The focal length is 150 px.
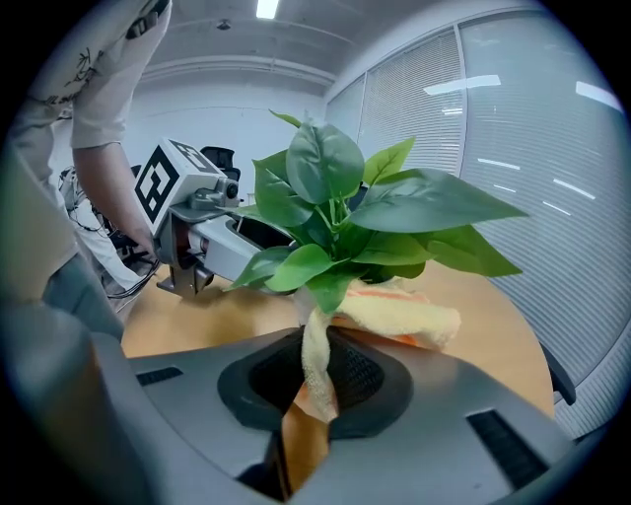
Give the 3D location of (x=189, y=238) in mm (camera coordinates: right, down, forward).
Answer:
(-115, -12, 109)

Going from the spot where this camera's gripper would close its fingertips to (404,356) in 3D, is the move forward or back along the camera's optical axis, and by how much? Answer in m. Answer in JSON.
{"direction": "back", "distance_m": 0.051}

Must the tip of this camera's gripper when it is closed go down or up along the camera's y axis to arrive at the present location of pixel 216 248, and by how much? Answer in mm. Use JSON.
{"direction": "up", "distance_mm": 56}

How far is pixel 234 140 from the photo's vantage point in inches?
75.23

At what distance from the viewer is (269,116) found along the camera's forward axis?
189.4 centimetres

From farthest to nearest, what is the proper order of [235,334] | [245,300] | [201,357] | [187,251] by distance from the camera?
1. [245,300]
2. [235,334]
3. [187,251]
4. [201,357]

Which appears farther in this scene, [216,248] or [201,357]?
[216,248]

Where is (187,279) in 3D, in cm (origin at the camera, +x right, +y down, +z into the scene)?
(-14.8, 3.2, 13.6)

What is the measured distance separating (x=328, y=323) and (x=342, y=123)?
7.532 feet

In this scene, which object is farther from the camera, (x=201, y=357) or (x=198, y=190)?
(x=198, y=190)

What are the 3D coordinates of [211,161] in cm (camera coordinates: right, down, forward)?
(-85.3, -71.9, 93.0)

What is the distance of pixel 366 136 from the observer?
48.66 inches

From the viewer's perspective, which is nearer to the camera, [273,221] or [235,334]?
[273,221]

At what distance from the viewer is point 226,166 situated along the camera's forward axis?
3.412 ft

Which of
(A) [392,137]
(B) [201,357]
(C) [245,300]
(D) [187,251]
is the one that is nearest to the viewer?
(B) [201,357]

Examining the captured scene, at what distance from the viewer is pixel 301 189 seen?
11.8 cm

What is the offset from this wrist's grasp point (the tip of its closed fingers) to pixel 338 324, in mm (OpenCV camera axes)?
(21, -2, -9)

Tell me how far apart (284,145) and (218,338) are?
108.97 inches

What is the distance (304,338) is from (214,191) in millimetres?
167

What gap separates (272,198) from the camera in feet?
0.383

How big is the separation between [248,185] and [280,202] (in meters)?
2.660

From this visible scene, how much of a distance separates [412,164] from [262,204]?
3.815ft

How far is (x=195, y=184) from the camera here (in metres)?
0.108

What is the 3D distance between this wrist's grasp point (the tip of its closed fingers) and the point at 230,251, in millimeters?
80

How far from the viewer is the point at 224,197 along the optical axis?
0.470ft

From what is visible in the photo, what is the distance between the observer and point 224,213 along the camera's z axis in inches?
5.42

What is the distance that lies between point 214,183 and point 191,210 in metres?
0.042
